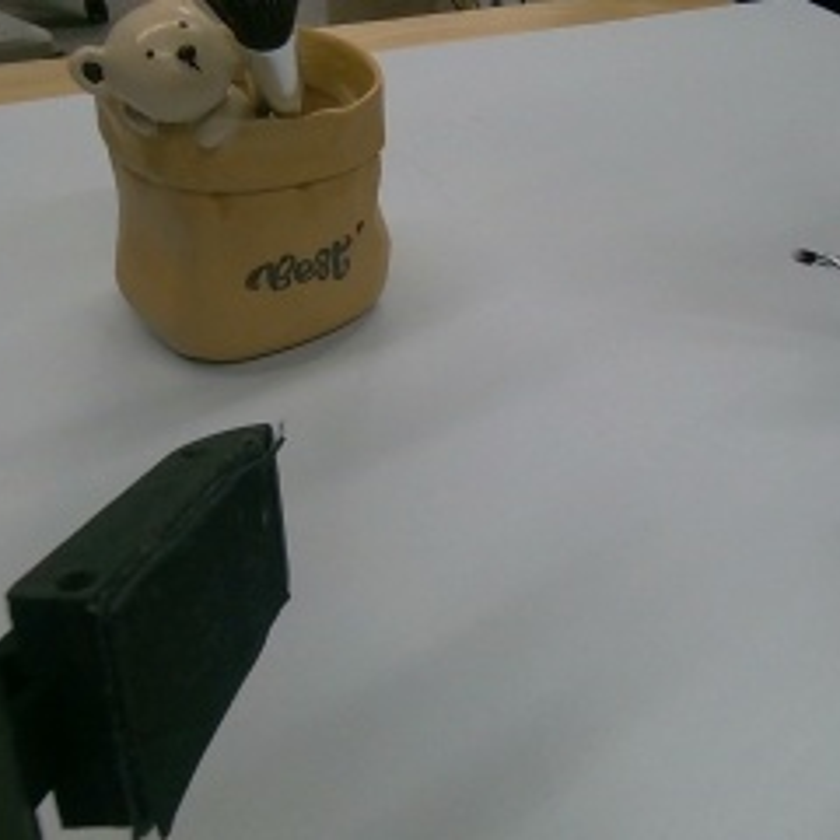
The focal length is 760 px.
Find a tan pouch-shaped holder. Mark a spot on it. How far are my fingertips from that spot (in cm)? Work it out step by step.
Where the fingertips would meet: pixel (583, 471), depth ~ 11.4 cm
Tan pouch-shaped holder: pixel (253, 236), depth ~ 21.1 cm
Forward = object depth - fingertip depth = 21.1 - 11.4 = 9.7 cm
Right of the fingertips ~ -8.3 cm
Down from the fingertips ~ -5.9 cm
Total distance = sqrt(forward**2 + right**2 + down**2) = sqrt(9.7**2 + (-8.3)**2 + (-5.9)**2) = 14.1 cm
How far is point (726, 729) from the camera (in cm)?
17.7
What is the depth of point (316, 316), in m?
0.24
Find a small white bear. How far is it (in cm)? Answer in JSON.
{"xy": [166, 64], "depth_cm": 16.9}
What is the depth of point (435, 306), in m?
0.27
